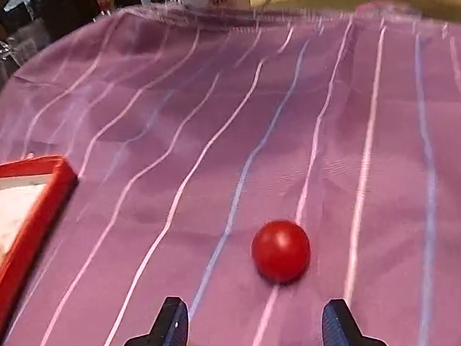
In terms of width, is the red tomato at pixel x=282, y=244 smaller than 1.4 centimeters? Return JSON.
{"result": false}
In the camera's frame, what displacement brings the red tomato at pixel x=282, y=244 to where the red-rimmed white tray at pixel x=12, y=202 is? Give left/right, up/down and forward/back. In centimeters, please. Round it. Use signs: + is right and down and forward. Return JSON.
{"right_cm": -26, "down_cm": -3, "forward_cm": 13}
